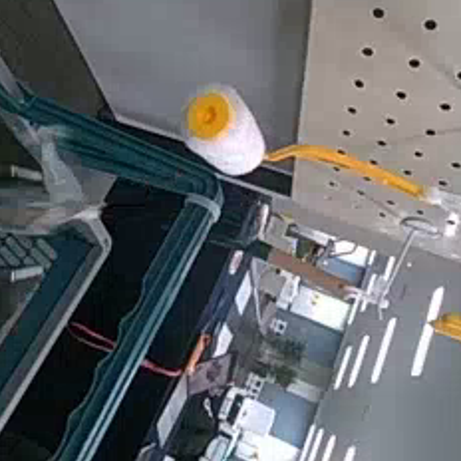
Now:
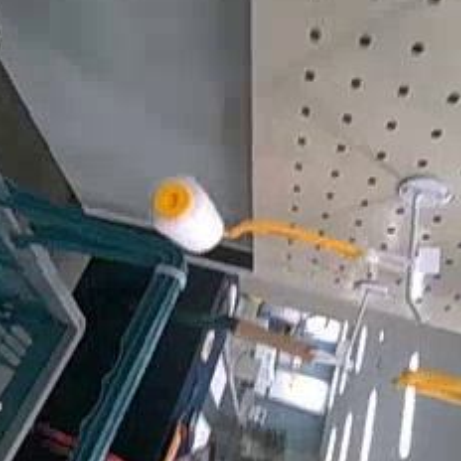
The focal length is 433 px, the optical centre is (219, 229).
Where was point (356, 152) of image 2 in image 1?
[433, 69]
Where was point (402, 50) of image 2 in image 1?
out of view
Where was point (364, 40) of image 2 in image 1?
out of view
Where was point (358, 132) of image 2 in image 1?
[441, 43]
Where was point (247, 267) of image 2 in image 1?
[284, 193]
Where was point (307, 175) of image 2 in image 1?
[367, 95]
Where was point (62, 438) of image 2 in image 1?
[93, 333]
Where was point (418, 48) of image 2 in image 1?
out of view
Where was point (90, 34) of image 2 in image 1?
out of view
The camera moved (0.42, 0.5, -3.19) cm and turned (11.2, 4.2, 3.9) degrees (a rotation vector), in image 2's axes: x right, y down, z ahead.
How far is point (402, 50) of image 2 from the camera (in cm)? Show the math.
In image 1: out of view, so can't triangulate
Depth ~ 24.3 cm
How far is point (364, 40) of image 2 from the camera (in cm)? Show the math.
In image 1: out of view, so can't triangulate
Depth ~ 24.9 cm
